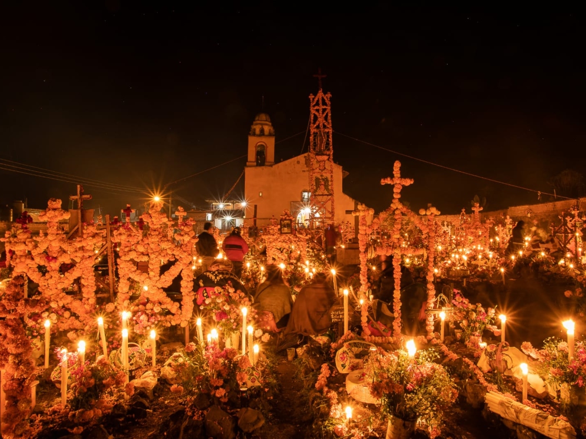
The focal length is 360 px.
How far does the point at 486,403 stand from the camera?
450 centimetres

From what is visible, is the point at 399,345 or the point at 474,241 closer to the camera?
the point at 399,345

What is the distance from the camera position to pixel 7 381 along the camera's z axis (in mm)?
3912

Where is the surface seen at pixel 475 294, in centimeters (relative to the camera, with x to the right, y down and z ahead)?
(587, 241, 1151)

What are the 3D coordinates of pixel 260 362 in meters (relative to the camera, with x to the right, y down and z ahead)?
(-0.54, 2.33, 5.84)

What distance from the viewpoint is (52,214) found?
616 centimetres

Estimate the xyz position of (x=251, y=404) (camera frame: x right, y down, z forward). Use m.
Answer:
(-0.55, 2.47, 4.78)

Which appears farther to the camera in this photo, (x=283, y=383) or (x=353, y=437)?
(x=283, y=383)

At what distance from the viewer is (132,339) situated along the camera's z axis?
635cm

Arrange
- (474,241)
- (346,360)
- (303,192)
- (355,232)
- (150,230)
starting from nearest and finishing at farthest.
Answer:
(346,360)
(150,230)
(474,241)
(355,232)
(303,192)

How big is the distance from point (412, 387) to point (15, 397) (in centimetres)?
437

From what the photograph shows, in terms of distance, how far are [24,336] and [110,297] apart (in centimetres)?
352

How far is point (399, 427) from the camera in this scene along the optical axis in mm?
3723

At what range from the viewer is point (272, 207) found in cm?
3856

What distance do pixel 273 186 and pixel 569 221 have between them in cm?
2696

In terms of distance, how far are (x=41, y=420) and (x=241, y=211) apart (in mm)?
40168

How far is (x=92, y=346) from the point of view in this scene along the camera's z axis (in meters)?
6.18

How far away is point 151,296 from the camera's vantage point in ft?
21.2

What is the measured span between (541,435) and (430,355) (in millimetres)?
1561

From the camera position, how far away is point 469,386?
4.82 metres

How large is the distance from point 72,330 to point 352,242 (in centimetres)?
1560

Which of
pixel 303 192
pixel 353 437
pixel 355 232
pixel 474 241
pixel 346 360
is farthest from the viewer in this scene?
pixel 303 192

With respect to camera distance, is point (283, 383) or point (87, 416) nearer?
point (87, 416)
